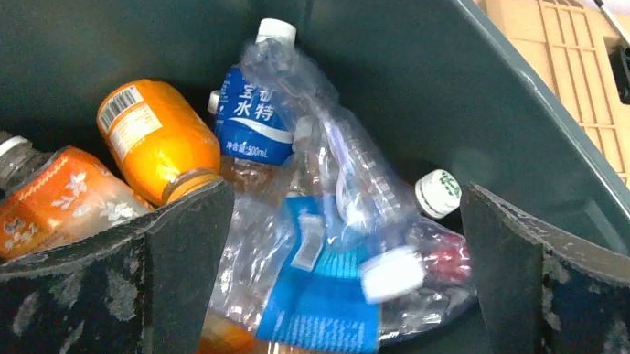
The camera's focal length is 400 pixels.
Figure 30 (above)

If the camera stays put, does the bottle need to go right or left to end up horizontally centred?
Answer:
right
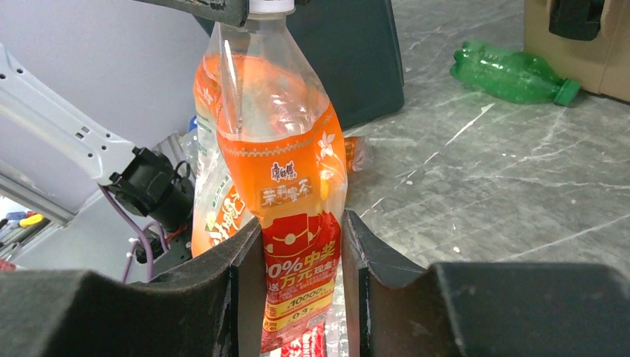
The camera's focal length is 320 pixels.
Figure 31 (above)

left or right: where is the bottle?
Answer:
right
